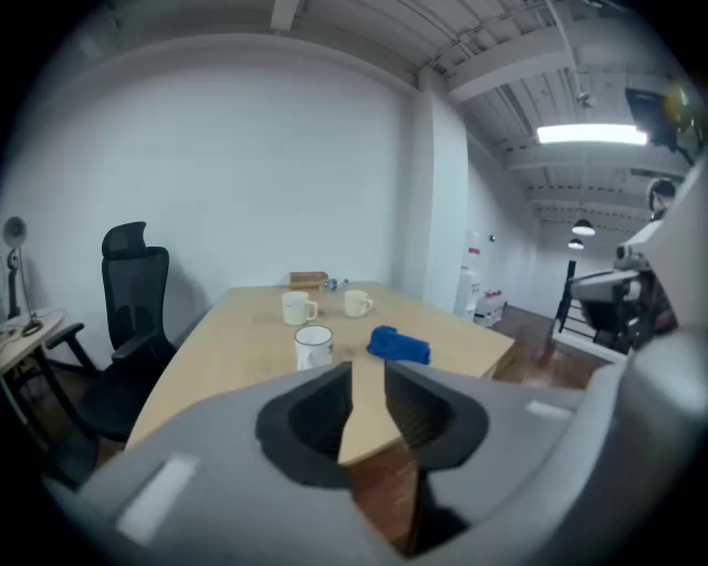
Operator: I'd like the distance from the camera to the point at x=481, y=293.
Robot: 86.7 inches.
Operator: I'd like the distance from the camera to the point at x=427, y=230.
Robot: 45.0 inches.
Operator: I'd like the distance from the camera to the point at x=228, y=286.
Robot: 32.8 inches.
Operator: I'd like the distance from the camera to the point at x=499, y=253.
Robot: 91.1 inches.
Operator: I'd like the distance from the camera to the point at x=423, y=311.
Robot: 27.6 inches.
